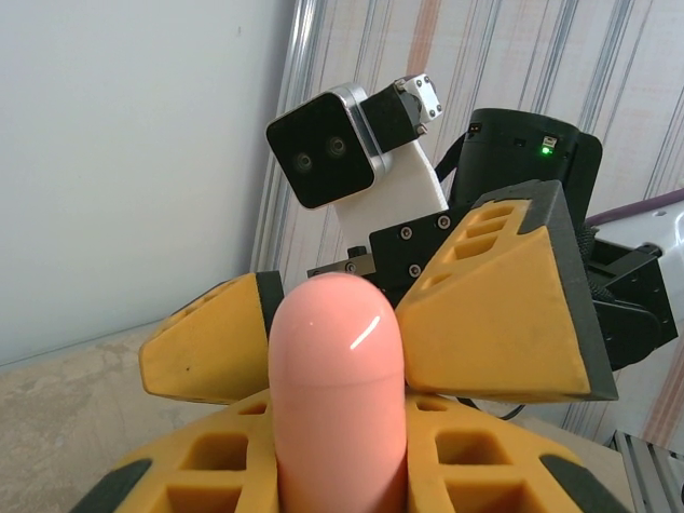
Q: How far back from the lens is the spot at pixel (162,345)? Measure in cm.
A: 14.3 centimeters or so.
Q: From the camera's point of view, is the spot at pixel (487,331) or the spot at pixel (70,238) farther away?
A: Probably the spot at pixel (70,238).
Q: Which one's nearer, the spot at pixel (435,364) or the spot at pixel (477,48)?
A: The spot at pixel (435,364) is in front.
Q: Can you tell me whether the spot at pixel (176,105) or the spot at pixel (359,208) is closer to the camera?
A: The spot at pixel (359,208) is in front.
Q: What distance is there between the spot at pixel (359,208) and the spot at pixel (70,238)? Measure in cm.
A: 60.2 centimeters or so.
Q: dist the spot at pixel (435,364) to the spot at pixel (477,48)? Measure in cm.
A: About 77.8 centimeters apart.
